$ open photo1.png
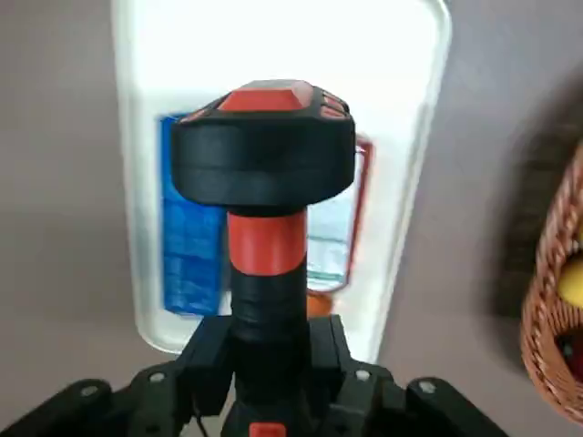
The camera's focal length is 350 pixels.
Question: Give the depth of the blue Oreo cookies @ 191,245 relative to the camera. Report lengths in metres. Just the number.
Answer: 0.297

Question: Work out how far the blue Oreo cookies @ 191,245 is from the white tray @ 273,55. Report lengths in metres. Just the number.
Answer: 0.173

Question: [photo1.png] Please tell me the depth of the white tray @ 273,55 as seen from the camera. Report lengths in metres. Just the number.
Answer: 0.291

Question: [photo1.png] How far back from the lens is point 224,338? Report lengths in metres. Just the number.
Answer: 0.122

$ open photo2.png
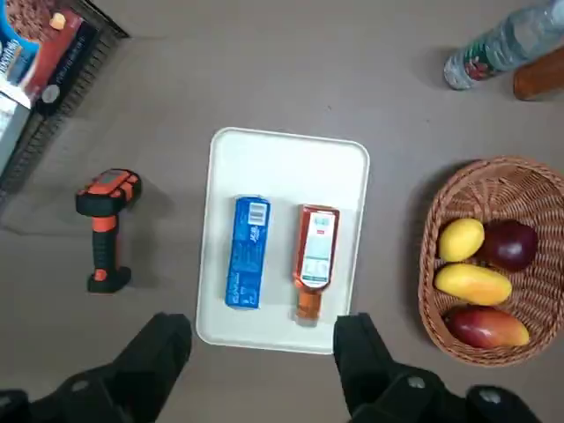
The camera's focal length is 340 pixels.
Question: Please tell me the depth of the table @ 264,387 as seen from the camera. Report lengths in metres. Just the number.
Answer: 0.622

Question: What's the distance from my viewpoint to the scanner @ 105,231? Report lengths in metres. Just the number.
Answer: 0.493

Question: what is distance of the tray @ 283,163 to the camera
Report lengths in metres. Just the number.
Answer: 0.575

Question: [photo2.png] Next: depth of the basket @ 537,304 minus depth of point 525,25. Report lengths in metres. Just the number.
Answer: 0.194

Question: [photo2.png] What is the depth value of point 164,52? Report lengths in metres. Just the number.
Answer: 0.551

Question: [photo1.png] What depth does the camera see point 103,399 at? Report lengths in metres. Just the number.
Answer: 0.091

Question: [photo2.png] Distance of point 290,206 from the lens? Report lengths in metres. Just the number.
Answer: 0.584

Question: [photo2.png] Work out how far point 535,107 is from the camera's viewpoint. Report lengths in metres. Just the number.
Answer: 0.574

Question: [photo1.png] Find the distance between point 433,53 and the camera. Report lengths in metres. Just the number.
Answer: 0.279

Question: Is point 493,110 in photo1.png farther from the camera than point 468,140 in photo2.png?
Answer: no

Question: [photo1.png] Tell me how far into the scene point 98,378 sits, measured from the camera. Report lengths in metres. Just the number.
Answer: 0.454

